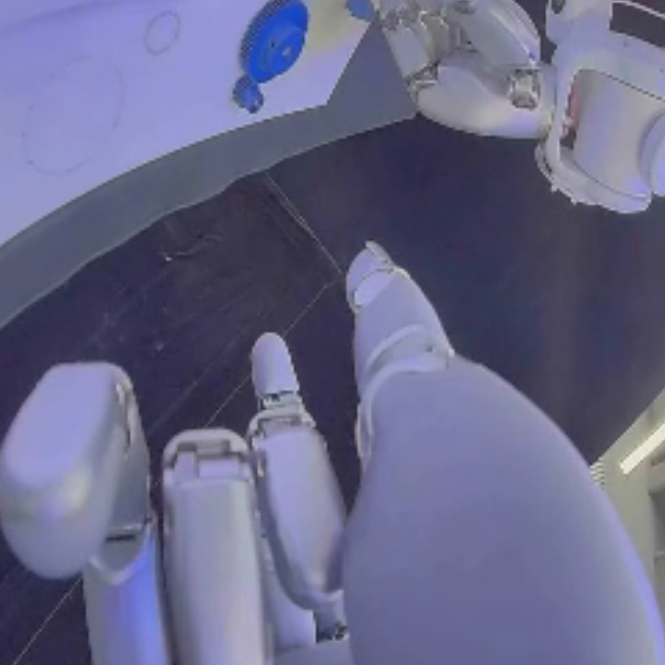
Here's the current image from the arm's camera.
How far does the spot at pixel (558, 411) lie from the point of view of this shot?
Estimated at 102.0 cm.
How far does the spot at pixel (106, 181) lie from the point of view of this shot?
Estimated at 24.2 cm.
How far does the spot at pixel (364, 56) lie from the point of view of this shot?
Estimated at 41.9 cm.
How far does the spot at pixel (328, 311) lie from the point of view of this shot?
Estimated at 92.5 cm.
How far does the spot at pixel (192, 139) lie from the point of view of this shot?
Estimated at 29.5 cm.
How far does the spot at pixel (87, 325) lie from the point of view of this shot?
Estimated at 64.1 cm.
